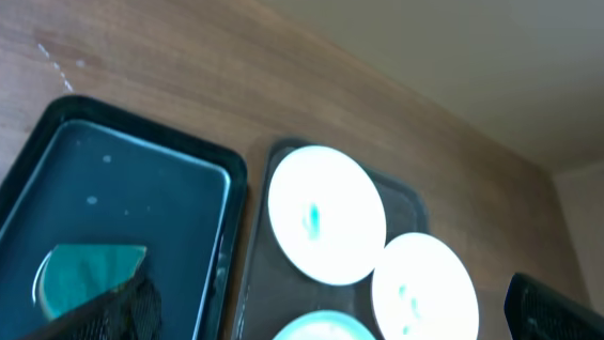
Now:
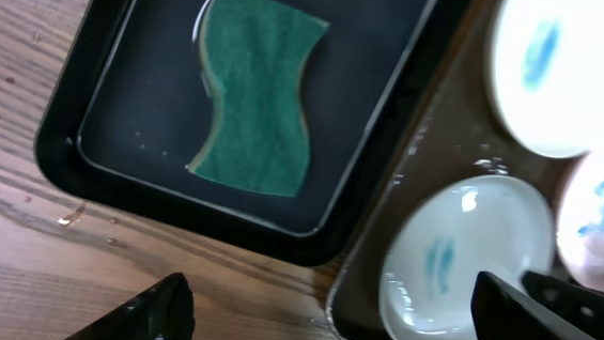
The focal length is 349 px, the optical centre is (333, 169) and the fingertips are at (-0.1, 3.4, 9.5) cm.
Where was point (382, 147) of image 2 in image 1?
[214, 318]
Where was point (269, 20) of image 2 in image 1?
[98, 259]
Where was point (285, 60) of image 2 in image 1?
[116, 282]
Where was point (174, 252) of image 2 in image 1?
out of view
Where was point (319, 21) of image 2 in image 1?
[138, 248]
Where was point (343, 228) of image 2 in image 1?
out of view
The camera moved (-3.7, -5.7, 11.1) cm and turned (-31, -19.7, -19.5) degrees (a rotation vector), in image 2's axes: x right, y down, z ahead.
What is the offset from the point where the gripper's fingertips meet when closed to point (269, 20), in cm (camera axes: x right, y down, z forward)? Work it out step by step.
Match in image 1: (98, 259)
Lens distortion: small, but the parallax is too slight for a reliable depth
Depth by eye ≈ 20.6 cm
Right of the camera = (x - centre x) × depth / focal length = (269 - 333) × 20.6 / 349 = -3.8 cm
Down from the camera = (y - centre y) × depth / focal length = (20 - 169) × 20.6 / 349 = -8.8 cm
From the fingertips = (right, down, depth) - fingertips = (-3.8, -8.8, 20.6) - (-0.1, 3.4, 9.5) = (-3.7, -12.2, 11.1) cm
Between the fingers? no
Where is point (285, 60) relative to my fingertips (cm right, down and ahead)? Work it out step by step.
Match in image 1: (116, 282)
Lens distortion: small
With the camera's turn undone = (116, 282) rotated by (31, 19.7, 19.5) degrees = (264, 36)
Disparity in y = 36 - 60 = -24 px
Pixels from centre = 36 - 169 = -133 px
Depth = (focal length × move down - pixels from centre × move ahead) / disparity = (349 × (-5.7) - (-133) × 11.1) / (-24) = (-1989.3 - (-1476.3)) / (-24) = -513 / (-24) = 21.4 cm
Right of the camera = (x - centre x) × depth / focal length = (285 - 333) × 21.4 / 349 = -2.9 cm
Down from the camera = (y - centre y) × depth / focal length = (60 - 169) × 21.4 / 349 = -6.7 cm
From the fingertips = (right, down, depth) - fingertips = (-2.9, -6.7, 21.4) - (-0.1, 3.4, 9.5) = (-2.8, -10.1, 11.9) cm
Between the fingers? no
